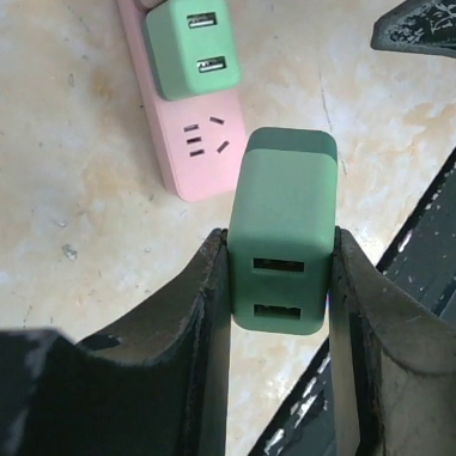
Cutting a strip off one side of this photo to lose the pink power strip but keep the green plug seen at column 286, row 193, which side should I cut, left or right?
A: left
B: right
A
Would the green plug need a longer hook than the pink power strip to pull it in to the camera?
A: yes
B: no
B
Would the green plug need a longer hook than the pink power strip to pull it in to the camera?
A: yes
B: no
B
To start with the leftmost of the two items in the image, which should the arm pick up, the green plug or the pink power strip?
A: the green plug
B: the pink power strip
B
